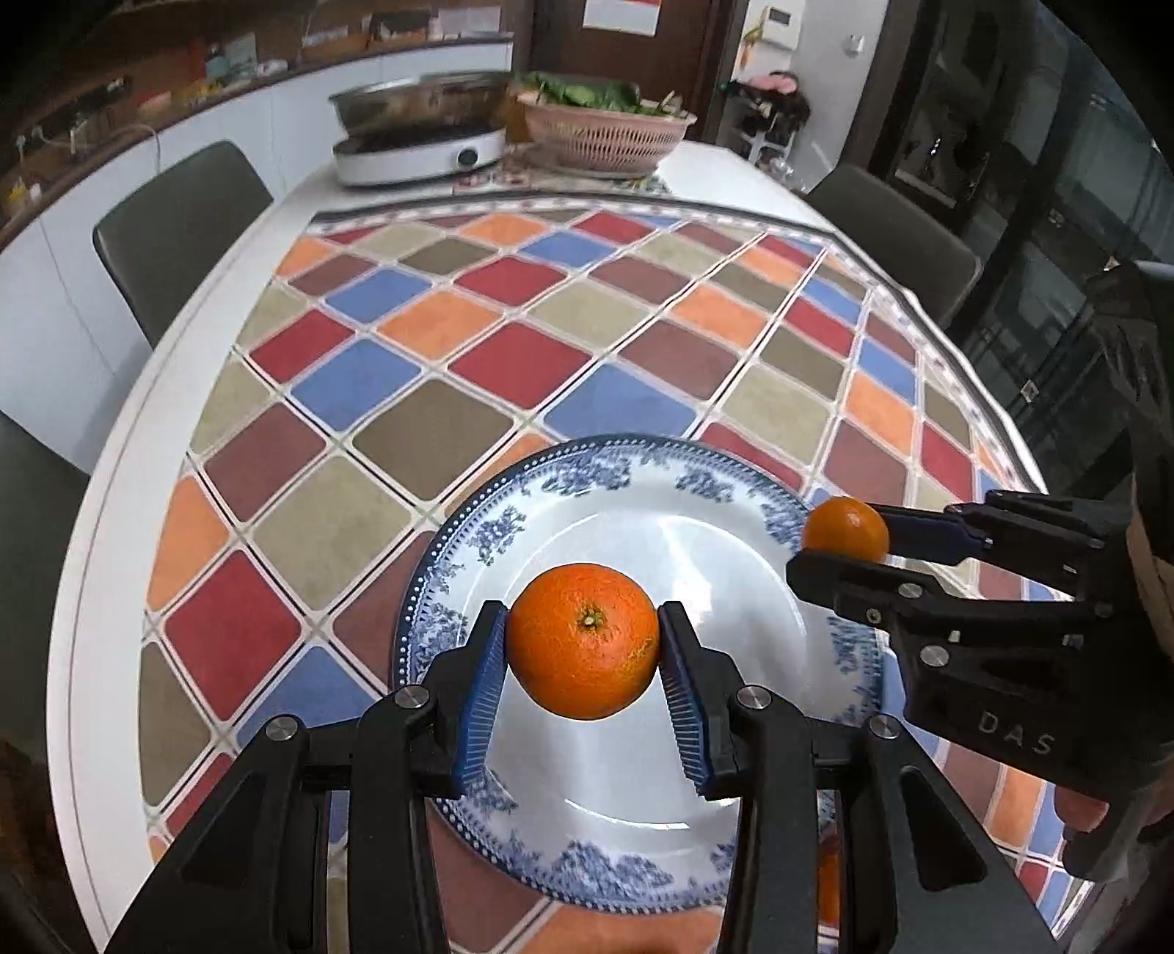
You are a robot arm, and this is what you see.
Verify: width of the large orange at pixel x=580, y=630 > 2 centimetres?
Yep.
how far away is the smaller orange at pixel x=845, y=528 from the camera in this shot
13 centimetres.
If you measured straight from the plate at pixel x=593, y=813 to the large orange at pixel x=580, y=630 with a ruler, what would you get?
10 centimetres.
